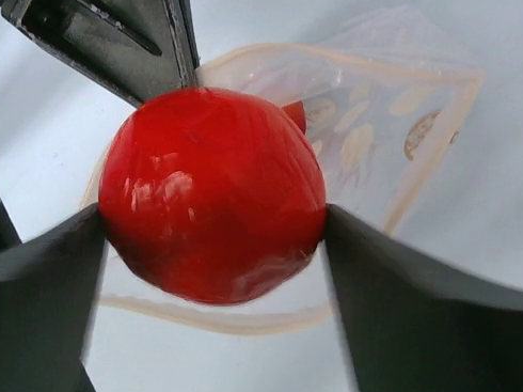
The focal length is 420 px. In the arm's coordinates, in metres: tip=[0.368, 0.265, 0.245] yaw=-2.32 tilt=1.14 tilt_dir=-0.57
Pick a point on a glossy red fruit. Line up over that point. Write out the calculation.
Glossy red fruit: at (214, 173)
Where the gripper would land: (212, 208)
Gap right in the picture ≈ 0.015 m
Gap up in the picture ≈ 0.006 m
Picture right, in the arm's axes = (cos(yaw), sin(yaw)) = (cos(-2.32), sin(-2.32)) = (-0.681, -0.732)
Picture up, in the arm's axes = (-sin(yaw), cos(yaw)) = (0.732, -0.681)
Move = gap right × picture right + gap up × picture up = 0.015 × (-0.681, -0.732) + 0.006 × (0.732, -0.681) = (-0.006, -0.015) m
New position = tip + move = (0.368, 0.265) + (-0.006, -0.015) = (0.362, 0.250) m
Distance to move = √((-0.006)² + (-0.015)²) = 0.016 m
Lined up already (within 0.02 m)? 0.016 < 0.02, so yes
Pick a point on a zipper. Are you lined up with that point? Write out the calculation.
Zipper: at (224, 318)
Where the gripper would land: (212, 208)
Gap right in the picture ≈ -0.089 m (measured in the arm's xy plane; from this camera angle, the point appears right of the landing spot)
Gap up in the picture ≈ -0.076 m
Picture right, in the arm's axes = (cos(yaw), sin(yaw)) = (cos(-2.32), sin(-2.32)) = (-0.681, -0.732)
Picture up, in the arm's axes = (-sin(yaw), cos(yaw)) = (0.732, -0.681)
Move = gap right × picture right + gap up × picture up = -0.089 × (-0.681, -0.732) + (-0.076) × (0.732, -0.681) = (0.005, 0.117) m
New position = tip + move = (0.368, 0.265) + (0.005, 0.117) = (0.373, 0.382) m
Distance to move = √(0.005² + 0.117²) = 0.117 m
Lined up (within 0.02 m)? 0.117 ≥ 0.02, so no
